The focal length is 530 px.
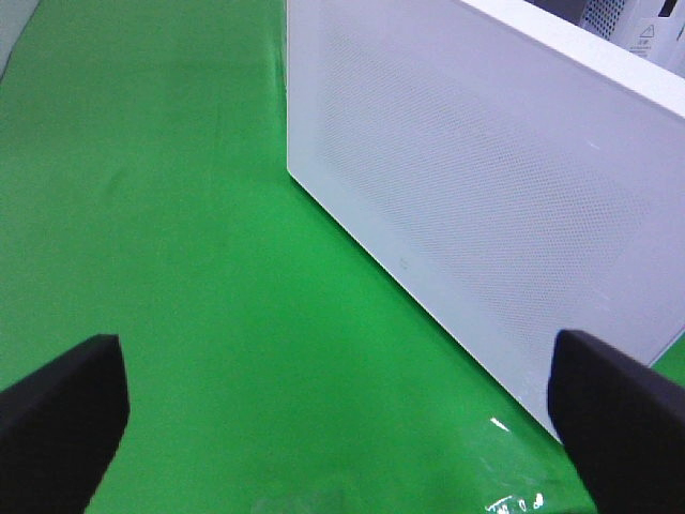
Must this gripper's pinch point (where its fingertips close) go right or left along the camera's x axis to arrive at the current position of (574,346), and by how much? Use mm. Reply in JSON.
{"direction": "right", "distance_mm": 49}

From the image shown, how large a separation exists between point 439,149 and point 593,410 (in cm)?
25.6

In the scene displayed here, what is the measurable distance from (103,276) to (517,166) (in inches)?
14.01

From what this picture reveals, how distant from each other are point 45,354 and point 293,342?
0.190 metres

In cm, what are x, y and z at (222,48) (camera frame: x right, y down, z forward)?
(-16.5, -25.7, 73.8)

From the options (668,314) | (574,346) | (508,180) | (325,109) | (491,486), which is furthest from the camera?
(325,109)

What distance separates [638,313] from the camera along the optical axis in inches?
10.78

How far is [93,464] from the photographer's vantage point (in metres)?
0.105

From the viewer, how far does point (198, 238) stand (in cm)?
49.9

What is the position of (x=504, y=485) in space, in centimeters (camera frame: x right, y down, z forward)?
(11.1, 17.0, 36.0)

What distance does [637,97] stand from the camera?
22.8 centimetres

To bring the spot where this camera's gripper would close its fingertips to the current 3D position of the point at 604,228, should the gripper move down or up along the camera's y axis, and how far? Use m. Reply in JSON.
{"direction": "up", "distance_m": 0.034}

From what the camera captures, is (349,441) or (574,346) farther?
(349,441)

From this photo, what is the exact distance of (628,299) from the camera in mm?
275

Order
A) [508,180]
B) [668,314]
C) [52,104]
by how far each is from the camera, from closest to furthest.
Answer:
[668,314], [508,180], [52,104]

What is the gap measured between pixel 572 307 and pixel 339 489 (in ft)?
0.625

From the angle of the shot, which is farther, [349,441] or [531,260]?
[349,441]

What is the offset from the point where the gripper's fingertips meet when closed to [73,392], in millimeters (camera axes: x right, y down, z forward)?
(-49, -3, -23)

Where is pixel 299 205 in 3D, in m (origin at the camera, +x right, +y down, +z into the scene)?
(-0.042, -0.029, 0.535)

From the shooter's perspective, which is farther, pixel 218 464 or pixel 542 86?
pixel 218 464

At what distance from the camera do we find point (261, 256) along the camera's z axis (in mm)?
488

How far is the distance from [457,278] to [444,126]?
0.117 metres

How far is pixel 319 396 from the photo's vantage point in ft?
1.305

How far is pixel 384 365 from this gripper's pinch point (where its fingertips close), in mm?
308

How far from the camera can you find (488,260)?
0.351 meters

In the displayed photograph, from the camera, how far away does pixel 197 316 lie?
441 millimetres

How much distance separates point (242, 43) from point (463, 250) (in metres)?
0.524
